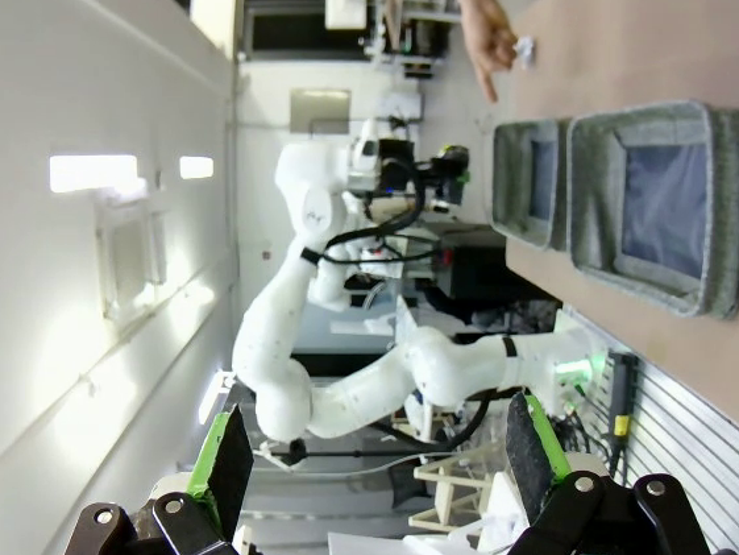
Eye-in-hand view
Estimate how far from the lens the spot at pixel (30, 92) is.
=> Roughly 1.80 m.
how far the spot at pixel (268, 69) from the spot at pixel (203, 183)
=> Roughly 2.34 m.
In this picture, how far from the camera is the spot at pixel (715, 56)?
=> Roughly 0.41 m.
